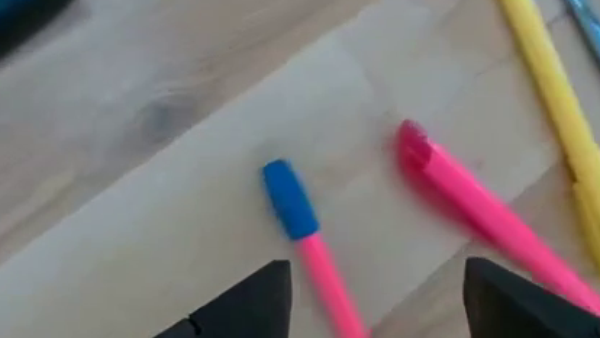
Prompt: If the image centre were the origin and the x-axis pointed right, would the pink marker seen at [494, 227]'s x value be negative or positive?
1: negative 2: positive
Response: 2

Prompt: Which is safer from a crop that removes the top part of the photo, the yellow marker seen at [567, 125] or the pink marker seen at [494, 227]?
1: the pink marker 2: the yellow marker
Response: 1

